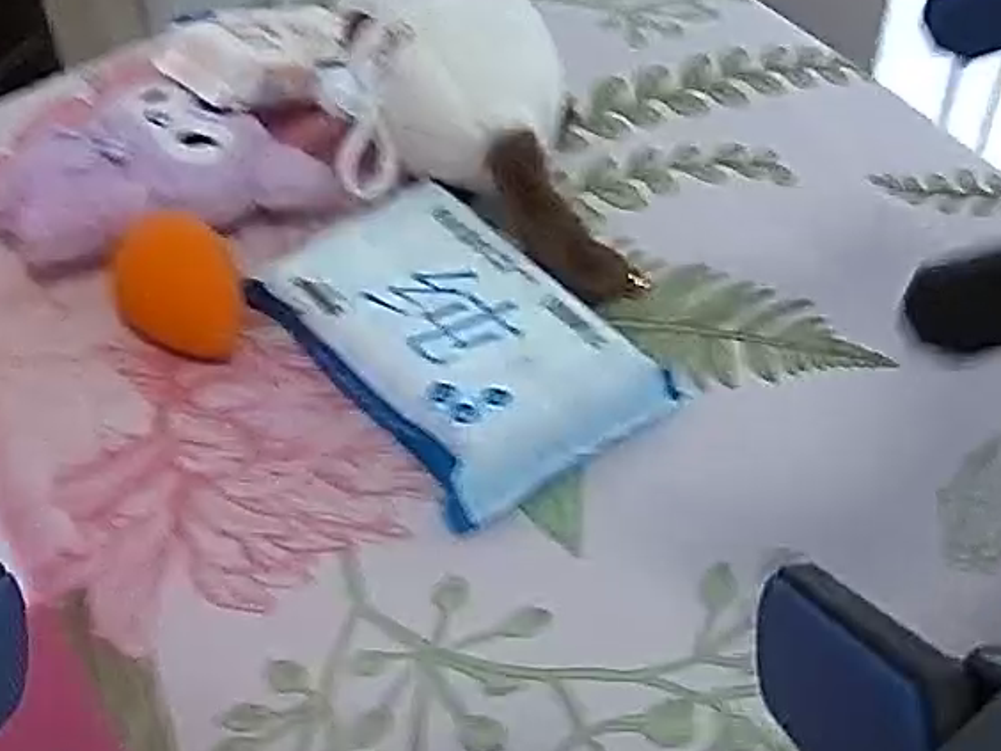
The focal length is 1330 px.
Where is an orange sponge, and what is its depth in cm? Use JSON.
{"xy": [174, 281], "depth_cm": 41.9}
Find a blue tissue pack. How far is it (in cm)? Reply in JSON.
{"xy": [472, 361], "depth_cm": 40.0}
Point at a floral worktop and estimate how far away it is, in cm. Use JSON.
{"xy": [543, 689], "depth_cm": 34.2}
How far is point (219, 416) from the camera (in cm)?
41.7
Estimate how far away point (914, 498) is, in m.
0.374
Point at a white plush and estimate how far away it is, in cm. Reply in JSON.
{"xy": [472, 68], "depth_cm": 43.9}
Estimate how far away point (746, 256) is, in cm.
45.0
